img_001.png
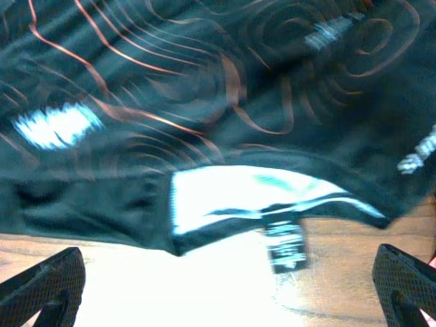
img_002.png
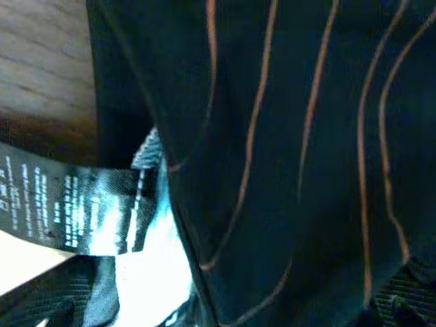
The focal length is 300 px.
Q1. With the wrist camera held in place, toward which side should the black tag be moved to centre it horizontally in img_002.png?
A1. Right

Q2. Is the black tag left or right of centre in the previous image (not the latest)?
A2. Right

